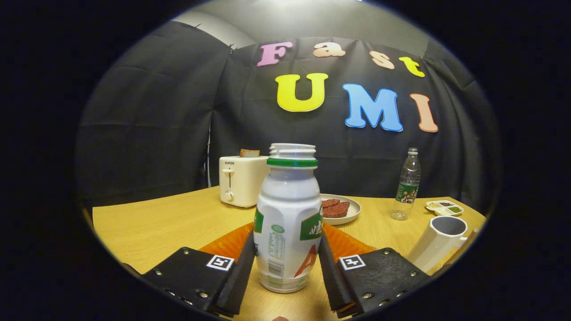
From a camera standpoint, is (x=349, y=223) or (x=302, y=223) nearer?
(x=302, y=223)

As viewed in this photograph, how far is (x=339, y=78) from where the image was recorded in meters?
0.667

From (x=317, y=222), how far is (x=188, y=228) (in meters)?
0.281

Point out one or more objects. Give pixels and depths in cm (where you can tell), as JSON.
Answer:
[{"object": "orange coaster", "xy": [227, 243], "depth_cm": 9.2}, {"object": "small divided dish", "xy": [444, 207]}, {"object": "cup", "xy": [439, 240]}, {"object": "counter", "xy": [169, 218]}, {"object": "plate", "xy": [355, 209], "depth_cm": 35.8}, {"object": "toaster", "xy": [241, 180], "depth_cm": 37.3}]

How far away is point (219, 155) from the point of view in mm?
818

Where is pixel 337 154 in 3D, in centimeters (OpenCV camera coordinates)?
(23.4, -6.9, 69.3)

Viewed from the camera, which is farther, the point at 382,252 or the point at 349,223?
the point at 349,223

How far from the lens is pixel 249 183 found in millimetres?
382

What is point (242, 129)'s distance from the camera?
0.795 metres

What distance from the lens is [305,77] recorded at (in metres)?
0.722

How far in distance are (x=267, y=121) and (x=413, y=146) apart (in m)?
0.832

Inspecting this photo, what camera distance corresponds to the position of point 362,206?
434 millimetres

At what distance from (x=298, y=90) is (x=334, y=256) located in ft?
2.846

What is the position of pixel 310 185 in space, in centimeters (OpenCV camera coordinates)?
(1.5, 1.5, 10.2)

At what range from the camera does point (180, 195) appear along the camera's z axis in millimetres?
412

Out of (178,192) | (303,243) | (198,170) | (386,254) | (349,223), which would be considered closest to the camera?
(386,254)

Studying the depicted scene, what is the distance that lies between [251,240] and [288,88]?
87.3 cm

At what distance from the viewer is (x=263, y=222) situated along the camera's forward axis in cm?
9.8
